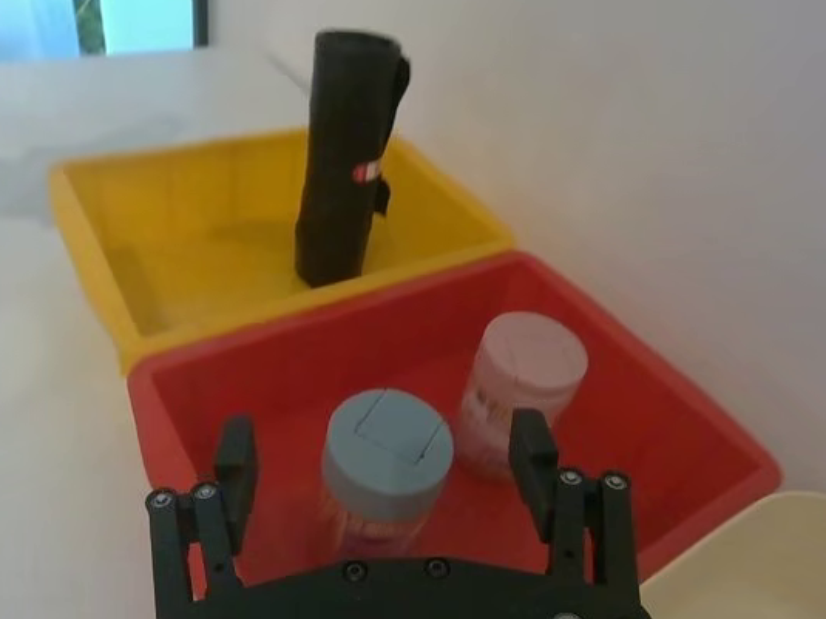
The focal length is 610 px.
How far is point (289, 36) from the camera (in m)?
0.678
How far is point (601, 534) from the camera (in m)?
0.137
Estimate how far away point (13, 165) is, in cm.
48.4
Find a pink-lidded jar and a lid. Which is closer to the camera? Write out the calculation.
Pink-lidded jar: pixel (530, 365), depth ≈ 27.3 cm
Lid: pixel (388, 443), depth ≈ 23.1 cm
Depths: 23.1 < 27.3
Closer: lid
